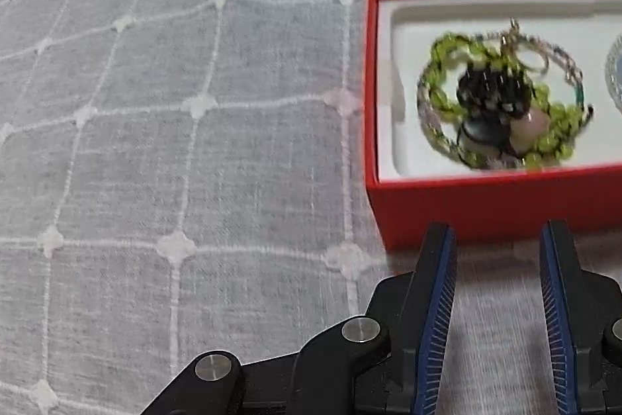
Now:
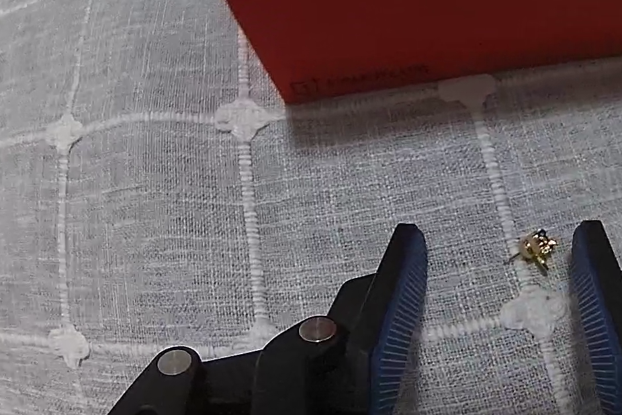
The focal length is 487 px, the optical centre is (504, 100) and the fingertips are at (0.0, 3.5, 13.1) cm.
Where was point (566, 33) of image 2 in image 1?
[620, 212]
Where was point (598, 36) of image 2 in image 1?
out of view
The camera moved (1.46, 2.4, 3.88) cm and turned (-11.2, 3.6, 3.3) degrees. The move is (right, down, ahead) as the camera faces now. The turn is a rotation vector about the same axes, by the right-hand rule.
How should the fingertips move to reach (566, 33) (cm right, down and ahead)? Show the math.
Same point in image 1: (620, 212)
Lens distortion: too large to triangulate
Depth by eye ~ 13.9 cm
Right of the camera = (x - centre x) * depth / focal length = (566 - 504) * 13.9 / 487 = 1.8 cm
Down from the camera = (y - centre y) * depth / focal length = (33 - 100) * 13.9 / 487 = -1.9 cm
From the fingertips = (right, down, depth) - fingertips = (1.8, -1.9, 13.9) - (0.0, 3.5, 13.1) = (1.8, -5.4, 0.8) cm
Would closing now pinch that exact spot? no
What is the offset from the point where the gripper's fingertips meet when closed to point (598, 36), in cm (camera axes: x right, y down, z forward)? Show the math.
Same point in image 1: out of view, so can't triangulate
Depth by eye ~ 14.5 cm
Right of the camera = (x - centre x) * depth / focal length = (598 - 504) * 14.5 / 487 = 2.8 cm
Down from the camera = (y - centre y) * depth / focal length = (36 - 100) * 14.5 / 487 = -1.9 cm
From the fingertips = (right, down, depth) - fingertips = (2.8, -1.9, 14.5) - (0.0, 3.5, 13.1) = (2.8, -5.4, 1.4) cm
Would closing now pinch that exact spot? no
